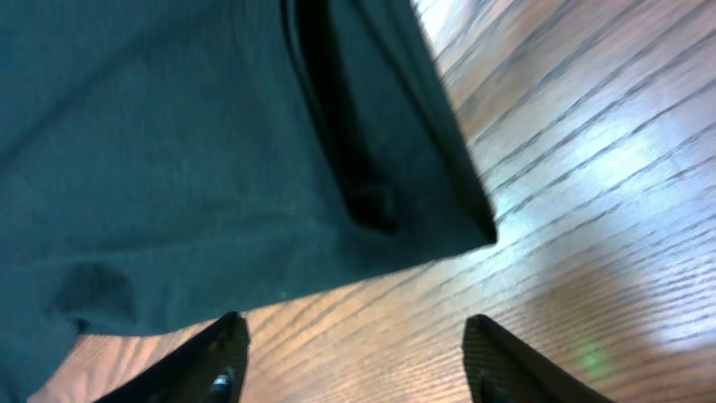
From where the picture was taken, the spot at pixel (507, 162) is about 125 mm away.
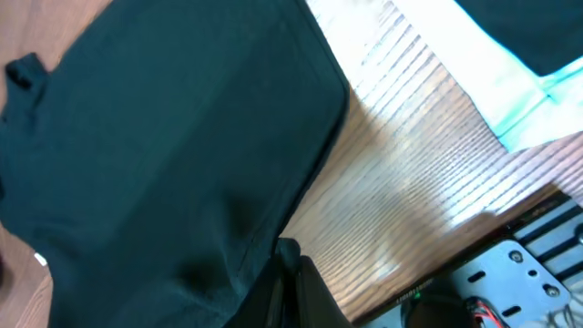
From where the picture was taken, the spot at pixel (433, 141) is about 269 mm away.
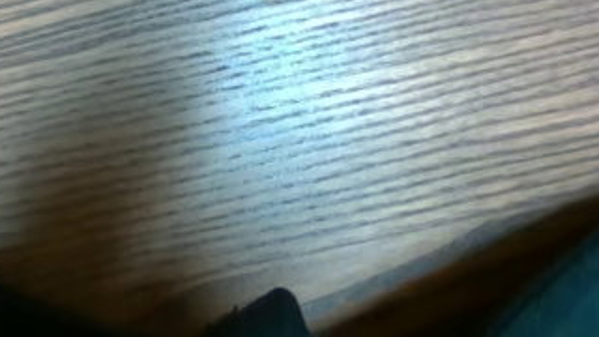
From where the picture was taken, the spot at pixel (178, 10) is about 191 mm away.
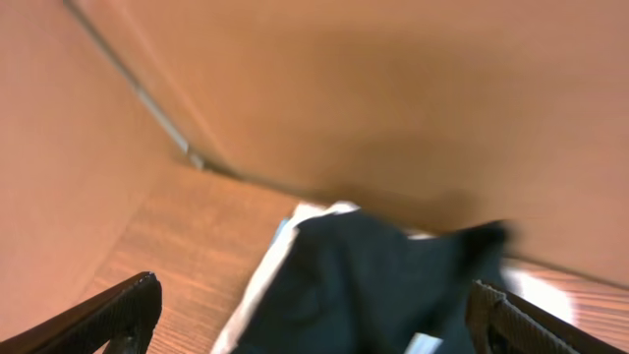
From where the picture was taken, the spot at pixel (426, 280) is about 264 mm away.
